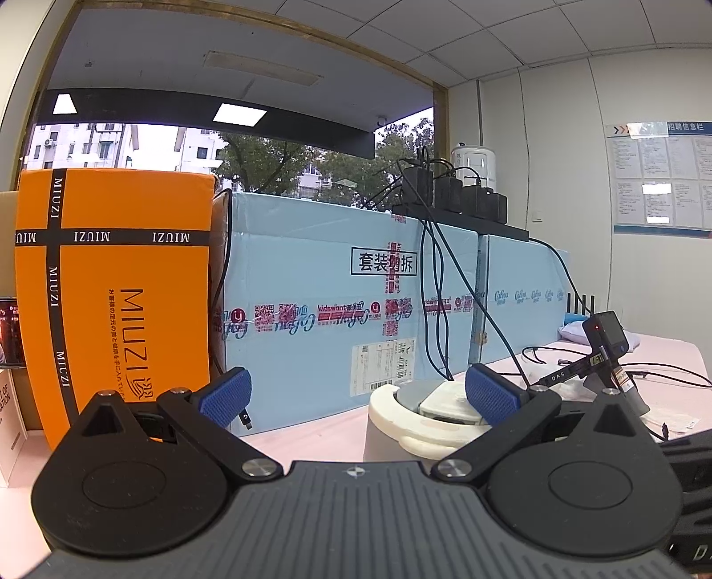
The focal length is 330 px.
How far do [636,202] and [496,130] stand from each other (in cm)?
134.8

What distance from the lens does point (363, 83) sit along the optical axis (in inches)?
112.56

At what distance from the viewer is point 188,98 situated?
2858mm

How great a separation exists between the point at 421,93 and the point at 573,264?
2260 mm

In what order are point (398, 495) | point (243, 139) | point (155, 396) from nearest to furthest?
point (398, 495), point (155, 396), point (243, 139)

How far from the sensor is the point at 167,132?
2.869 meters

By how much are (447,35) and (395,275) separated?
245.7 centimetres

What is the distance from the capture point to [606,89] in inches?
62.69

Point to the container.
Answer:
[413,414]

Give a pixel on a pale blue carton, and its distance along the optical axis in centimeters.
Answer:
(321, 307), 41.3 centimeters

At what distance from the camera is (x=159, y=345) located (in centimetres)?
27.7

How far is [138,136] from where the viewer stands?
267.5cm

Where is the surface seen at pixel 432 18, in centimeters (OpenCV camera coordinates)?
(53.1, -192.3, 172.5)

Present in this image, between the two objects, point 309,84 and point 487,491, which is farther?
point 309,84

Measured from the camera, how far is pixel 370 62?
7.799 ft

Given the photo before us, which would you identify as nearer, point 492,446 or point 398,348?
point 492,446

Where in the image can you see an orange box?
[111,285]

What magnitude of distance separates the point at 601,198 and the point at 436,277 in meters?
2.106

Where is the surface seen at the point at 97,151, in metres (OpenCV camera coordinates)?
(-2.648, -1.425, 2.399)

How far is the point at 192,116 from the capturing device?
2.949 m
